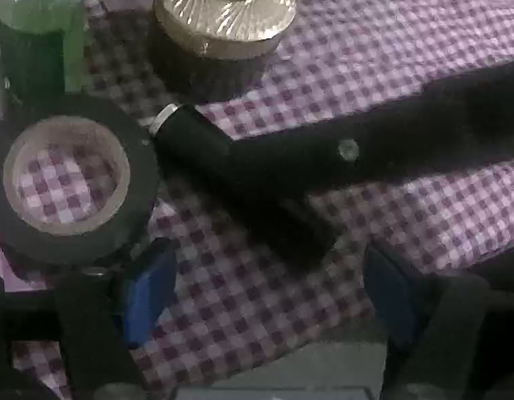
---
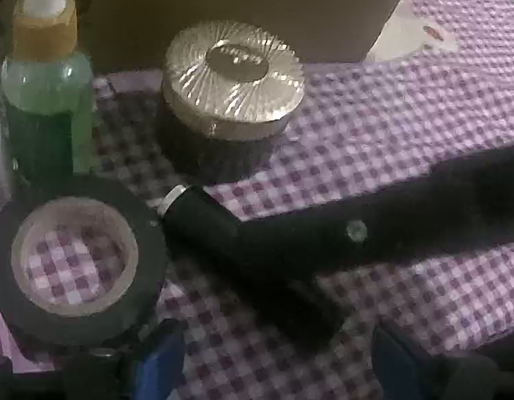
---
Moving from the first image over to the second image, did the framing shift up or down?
up
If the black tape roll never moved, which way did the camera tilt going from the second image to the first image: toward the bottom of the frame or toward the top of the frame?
toward the bottom of the frame
